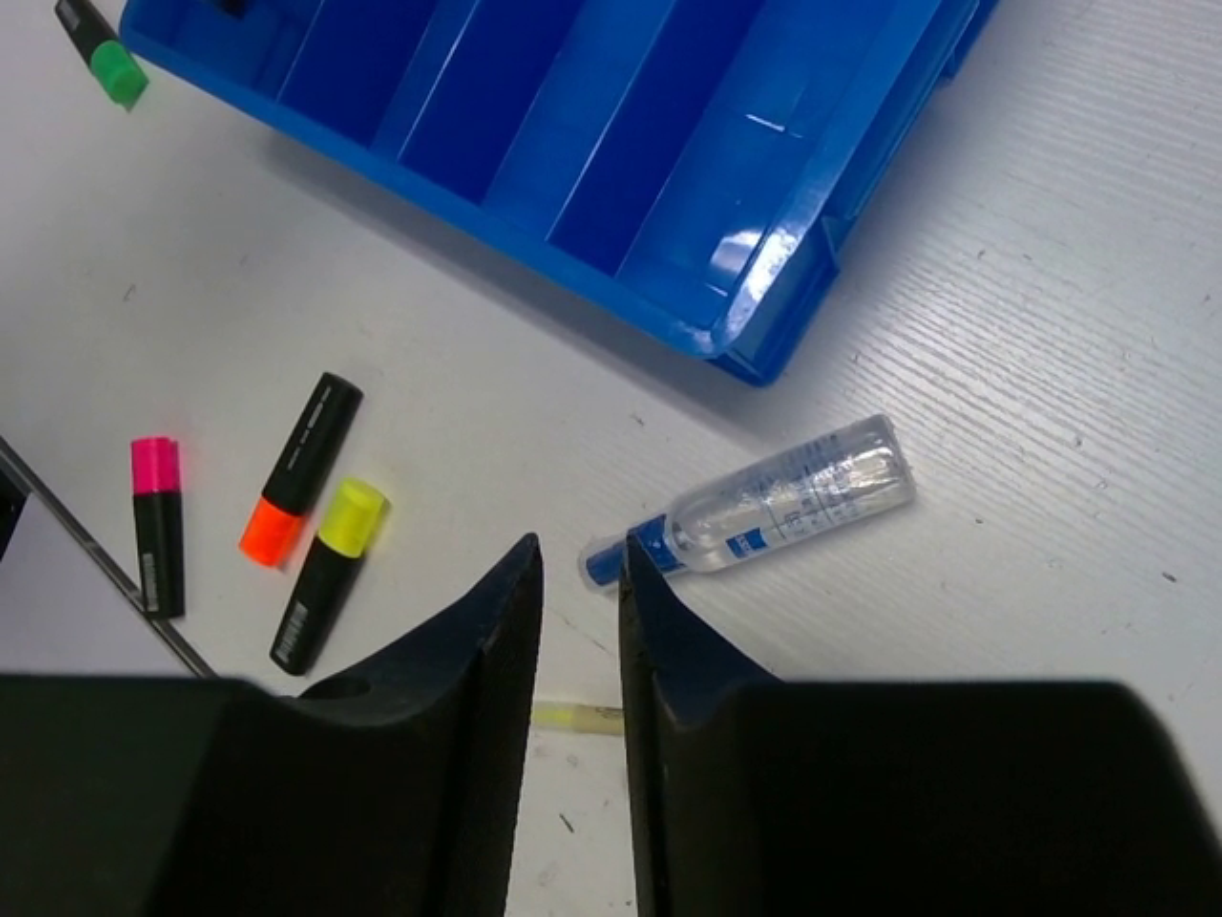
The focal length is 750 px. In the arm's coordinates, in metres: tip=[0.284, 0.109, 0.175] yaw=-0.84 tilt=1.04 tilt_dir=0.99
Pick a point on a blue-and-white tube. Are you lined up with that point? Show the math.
Blue-and-white tube: pixel (776, 505)
Going straight down, the gripper lands at: (743, 551)
Gap right in the picture ≈ 0.013 m
Gap up in the picture ≈ 0.016 m
Picture right, in the arm's axes = (cos(yaw), sin(yaw)) = (cos(-0.84), sin(-0.84)) = (0.667, -0.745)
Picture up, in the arm's axes = (-sin(yaw), cos(yaw)) = (0.745, 0.667)
Move = gap right × picture right + gap up × picture up = 0.013 × (0.667, -0.745) + 0.016 × (0.745, 0.667) = (0.021, 0.001) m
Goal = tip + move = (0.284, 0.109) + (0.021, 0.001) = (0.305, 0.110) m
Length of the move = √(0.021² + 0.001²) = 0.021 m
Lined up (within 0.02 m)? 0.021 ≥ 0.02, so no
